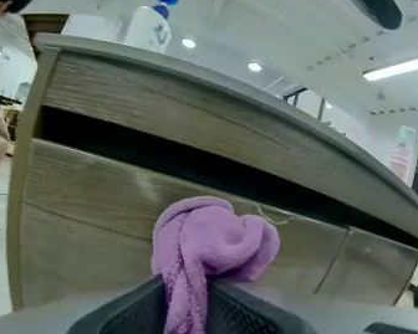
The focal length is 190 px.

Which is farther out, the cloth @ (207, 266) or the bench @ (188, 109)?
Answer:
The bench
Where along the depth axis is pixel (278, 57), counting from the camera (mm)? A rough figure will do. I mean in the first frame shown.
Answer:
2986 mm
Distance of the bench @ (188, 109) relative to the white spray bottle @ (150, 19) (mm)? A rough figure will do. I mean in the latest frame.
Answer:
184 mm
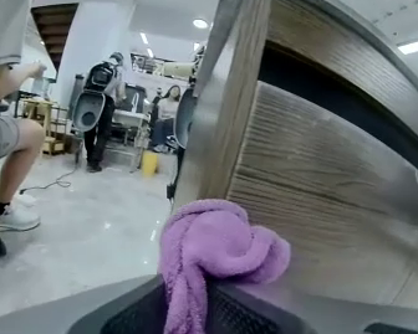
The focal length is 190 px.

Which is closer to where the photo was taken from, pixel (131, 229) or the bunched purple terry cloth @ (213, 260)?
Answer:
The bunched purple terry cloth @ (213, 260)
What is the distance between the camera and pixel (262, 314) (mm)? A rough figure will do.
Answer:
61 mm
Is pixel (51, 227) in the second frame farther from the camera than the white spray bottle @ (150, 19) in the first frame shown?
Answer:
Yes
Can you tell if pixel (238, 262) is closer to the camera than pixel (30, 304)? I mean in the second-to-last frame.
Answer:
Yes
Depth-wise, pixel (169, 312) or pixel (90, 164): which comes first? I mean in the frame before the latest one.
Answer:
Pixel (169, 312)
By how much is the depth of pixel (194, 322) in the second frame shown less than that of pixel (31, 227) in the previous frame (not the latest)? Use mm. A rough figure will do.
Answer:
33 mm
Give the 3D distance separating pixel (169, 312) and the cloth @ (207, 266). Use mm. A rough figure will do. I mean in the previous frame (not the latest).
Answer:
32 mm
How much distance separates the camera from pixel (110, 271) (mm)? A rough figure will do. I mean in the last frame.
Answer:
678 mm
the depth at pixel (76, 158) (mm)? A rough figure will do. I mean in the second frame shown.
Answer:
2100 mm
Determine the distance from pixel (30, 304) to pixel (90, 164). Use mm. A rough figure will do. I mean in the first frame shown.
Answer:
192 mm
